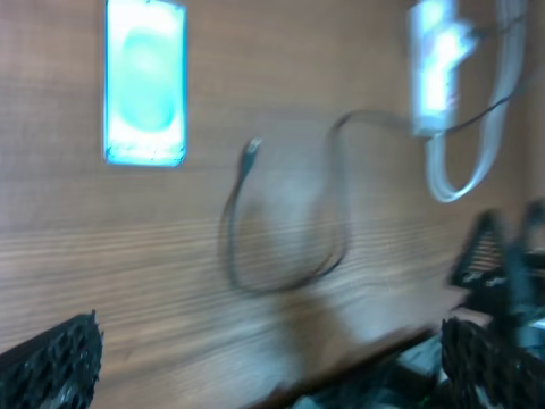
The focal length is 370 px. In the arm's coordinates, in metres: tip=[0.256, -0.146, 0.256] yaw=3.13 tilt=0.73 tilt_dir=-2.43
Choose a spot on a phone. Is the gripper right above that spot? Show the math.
Phone: pixel (143, 131)
Going straight down, the gripper lands at: (104, 242)
Gap right in the picture ≈ 0.032 m
Gap up in the picture ≈ 0.101 m
Picture right, in the arm's axes = (cos(yaw), sin(yaw)) = (cos(3.13), sin(3.13)) = (-1.000, 0.012)
Picture up, in the arm's axes = (-sin(yaw), cos(yaw)) = (-0.012, -1.000)
Move = gap right × picture right + gap up × picture up = 0.032 × (-1.000, 0.012) + 0.101 × (-0.012, -1.000) = (-0.033, -0.101) m
Goal = tip + move = (0.256, -0.146) + (-0.033, -0.101) = (0.223, -0.247) m
Distance to move = √((-0.033)² + (-0.101)²) = 0.106 m
Lined up (within 0.02 m)? 0.106 ≥ 0.02, so no
